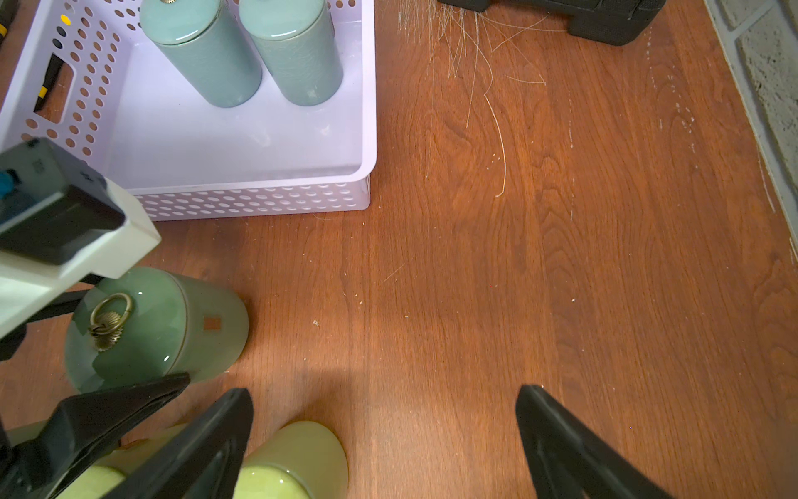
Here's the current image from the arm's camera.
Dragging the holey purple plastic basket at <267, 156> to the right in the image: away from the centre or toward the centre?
toward the centre
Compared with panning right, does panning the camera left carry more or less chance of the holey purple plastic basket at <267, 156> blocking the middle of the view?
more
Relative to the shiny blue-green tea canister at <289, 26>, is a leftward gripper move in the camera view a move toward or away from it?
toward
